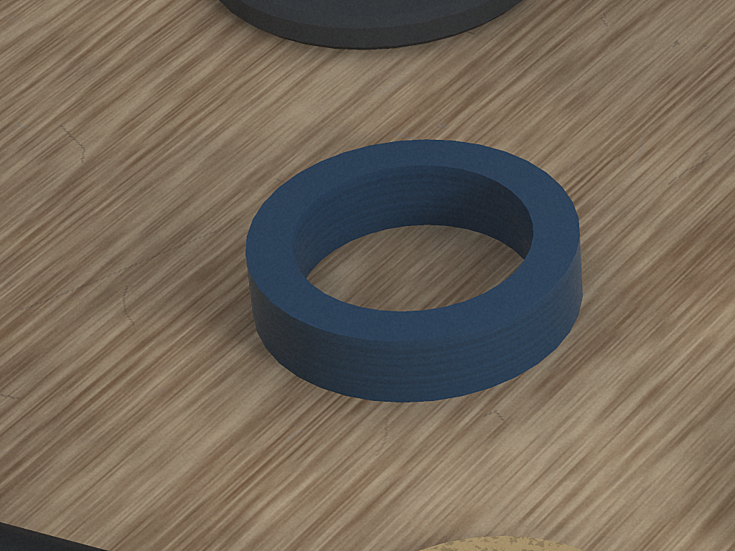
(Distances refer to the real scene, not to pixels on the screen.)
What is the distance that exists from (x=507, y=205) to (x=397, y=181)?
3.8cm

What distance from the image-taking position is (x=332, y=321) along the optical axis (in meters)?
0.984

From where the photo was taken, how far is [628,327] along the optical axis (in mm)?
1009

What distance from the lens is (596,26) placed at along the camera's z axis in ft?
3.758

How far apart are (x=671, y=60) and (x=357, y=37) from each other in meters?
0.110

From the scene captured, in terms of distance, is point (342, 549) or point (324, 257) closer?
point (342, 549)

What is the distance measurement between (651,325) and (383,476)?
106mm

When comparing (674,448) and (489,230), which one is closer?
(674,448)

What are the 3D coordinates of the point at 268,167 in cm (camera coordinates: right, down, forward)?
(-3.3, -3.6, 109.2)

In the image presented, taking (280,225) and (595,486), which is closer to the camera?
(595,486)

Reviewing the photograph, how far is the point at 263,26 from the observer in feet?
3.784

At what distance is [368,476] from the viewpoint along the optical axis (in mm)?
963

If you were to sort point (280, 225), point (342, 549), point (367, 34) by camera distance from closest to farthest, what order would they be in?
1. point (342, 549)
2. point (280, 225)
3. point (367, 34)

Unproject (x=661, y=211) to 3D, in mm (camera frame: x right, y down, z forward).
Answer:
(96, -21, 1056)

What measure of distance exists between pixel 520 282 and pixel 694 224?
8.3cm

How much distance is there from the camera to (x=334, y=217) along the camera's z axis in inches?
41.16

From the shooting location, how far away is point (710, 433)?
3.170 feet

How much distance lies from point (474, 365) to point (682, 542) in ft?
0.306

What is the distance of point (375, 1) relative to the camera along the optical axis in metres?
1.143

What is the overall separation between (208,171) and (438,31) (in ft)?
0.343

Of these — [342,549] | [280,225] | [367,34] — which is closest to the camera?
[342,549]

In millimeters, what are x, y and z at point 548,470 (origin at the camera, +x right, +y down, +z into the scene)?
(54, 58, 959)

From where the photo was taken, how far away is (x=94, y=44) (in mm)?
1161
